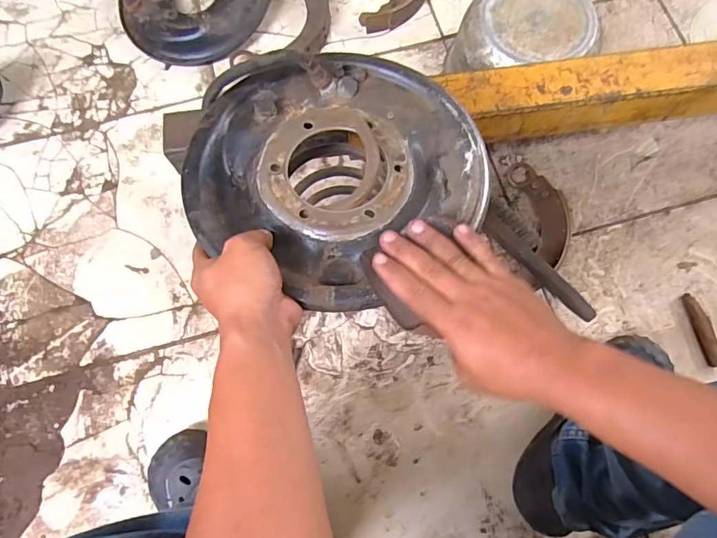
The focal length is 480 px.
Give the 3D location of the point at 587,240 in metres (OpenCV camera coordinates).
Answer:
(0.350, -0.044, 0.737)

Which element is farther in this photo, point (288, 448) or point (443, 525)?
point (443, 525)

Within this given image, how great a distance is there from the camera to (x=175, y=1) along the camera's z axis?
0.847m

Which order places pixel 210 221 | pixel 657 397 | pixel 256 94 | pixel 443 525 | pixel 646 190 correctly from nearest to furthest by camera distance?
pixel 657 397 < pixel 210 221 < pixel 256 94 < pixel 443 525 < pixel 646 190

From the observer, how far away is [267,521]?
0.816 feet

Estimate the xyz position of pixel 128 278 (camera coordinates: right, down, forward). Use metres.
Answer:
(-0.345, 0.014, 0.722)

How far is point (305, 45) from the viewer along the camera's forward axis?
0.797 m

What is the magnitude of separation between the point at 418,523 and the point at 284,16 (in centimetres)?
83.3

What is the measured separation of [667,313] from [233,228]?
24.95 inches

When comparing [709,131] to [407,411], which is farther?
[709,131]

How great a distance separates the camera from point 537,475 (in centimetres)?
58.1

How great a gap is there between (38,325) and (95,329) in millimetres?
88

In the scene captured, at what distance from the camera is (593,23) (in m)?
0.690

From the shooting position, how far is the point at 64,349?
2.307ft

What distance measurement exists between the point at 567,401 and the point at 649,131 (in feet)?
2.137

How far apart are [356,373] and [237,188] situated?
341 mm

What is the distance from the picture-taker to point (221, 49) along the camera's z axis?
0.814 m

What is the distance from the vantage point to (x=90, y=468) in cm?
65.2

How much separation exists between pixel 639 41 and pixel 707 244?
37.5 cm

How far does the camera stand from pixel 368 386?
677 millimetres

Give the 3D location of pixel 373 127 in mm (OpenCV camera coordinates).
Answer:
(14, -134, 457)

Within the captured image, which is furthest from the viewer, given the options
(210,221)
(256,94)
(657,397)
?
(256,94)

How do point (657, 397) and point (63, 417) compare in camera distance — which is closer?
point (657, 397)
